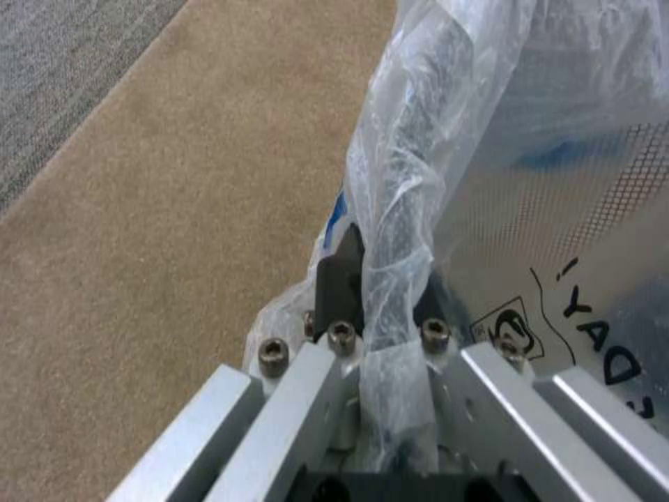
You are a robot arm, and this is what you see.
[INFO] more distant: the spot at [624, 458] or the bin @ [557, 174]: The bin @ [557, 174].
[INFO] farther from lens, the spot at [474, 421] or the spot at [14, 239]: The spot at [14, 239].
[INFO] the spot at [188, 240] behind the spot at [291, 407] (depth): 0.318 meters.
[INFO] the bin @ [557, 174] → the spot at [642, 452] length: 0.163 meters.
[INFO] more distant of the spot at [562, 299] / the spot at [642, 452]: The spot at [562, 299].
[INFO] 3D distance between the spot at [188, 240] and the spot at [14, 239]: 0.177 meters.
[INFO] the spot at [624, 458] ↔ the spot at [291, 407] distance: 0.064 meters.
